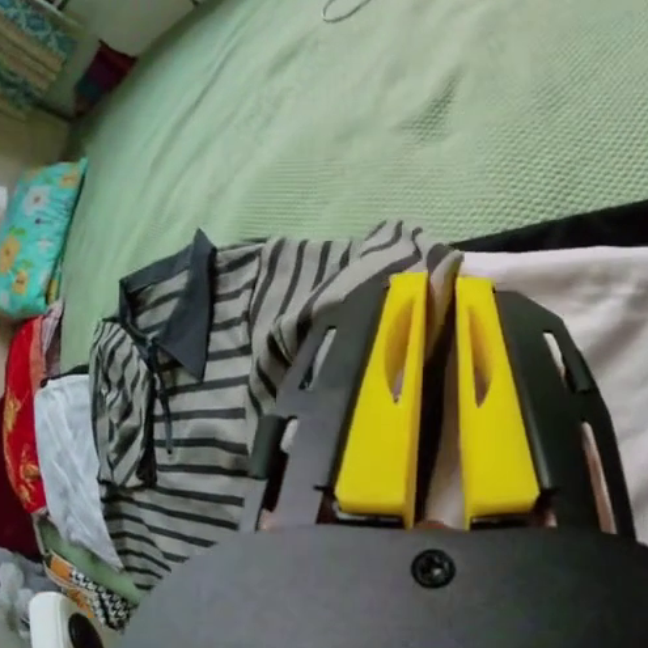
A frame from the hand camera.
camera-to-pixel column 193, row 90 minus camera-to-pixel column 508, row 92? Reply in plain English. Pixel column 193, row 90 sits deeper in the scene than pixel column 508, row 92, by 20.2 in.
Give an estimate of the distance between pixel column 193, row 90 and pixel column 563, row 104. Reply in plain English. distance from pixel column 193, row 90 to pixel column 563, row 104 is roughly 34.6 in
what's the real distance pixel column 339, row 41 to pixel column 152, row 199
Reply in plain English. In the real scene, pixel column 339, row 41 and pixel column 152, row 199 are separated by 19.8 in, point to point.
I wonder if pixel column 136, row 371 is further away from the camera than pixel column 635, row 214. yes
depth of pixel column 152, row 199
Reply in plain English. As far as I can tell, pixel column 152, row 199 is 29.7 in from the camera.
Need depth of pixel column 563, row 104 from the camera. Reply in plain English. Relative to the camera, pixel column 563, row 104 sits at a depth of 10.3 in.
